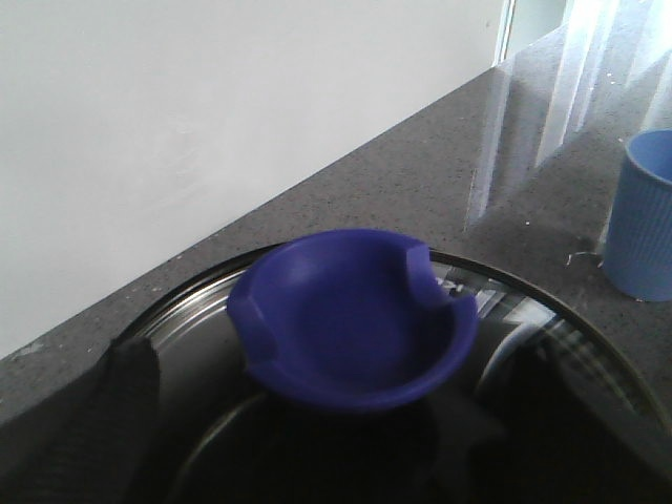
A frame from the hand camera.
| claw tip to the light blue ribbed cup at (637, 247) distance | 31.2 centimeters |
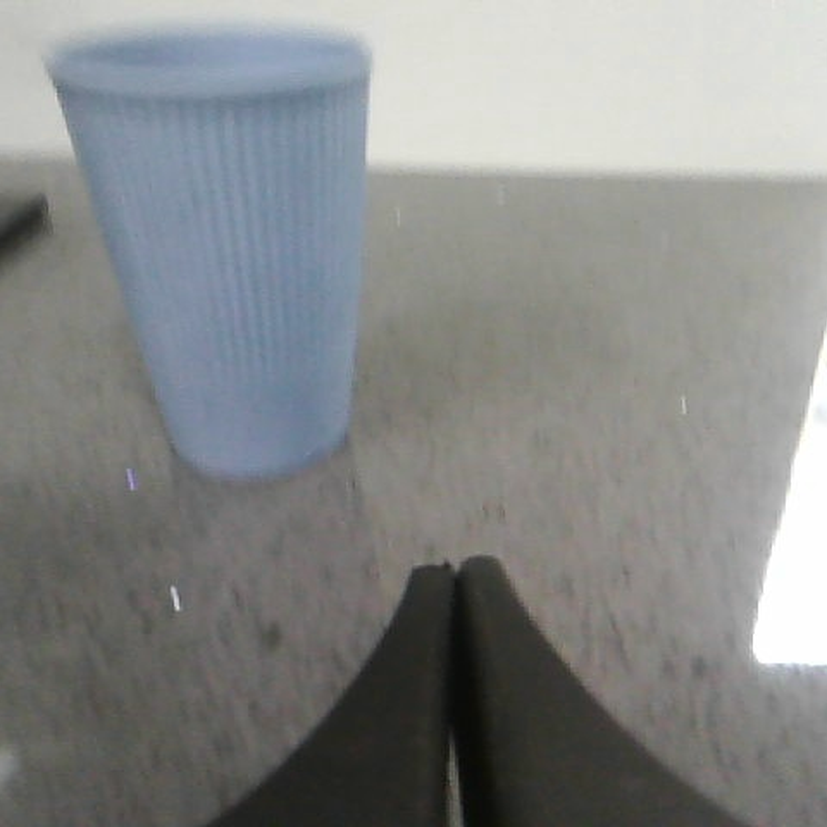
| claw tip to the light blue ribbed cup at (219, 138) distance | 13.0 centimeters |
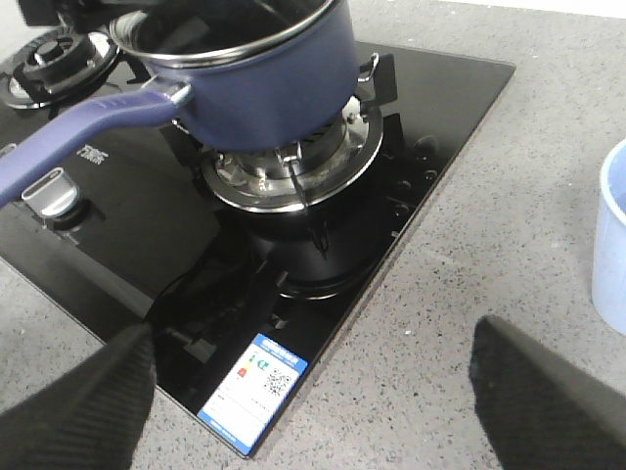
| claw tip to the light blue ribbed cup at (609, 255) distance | 19.7 centimeters |
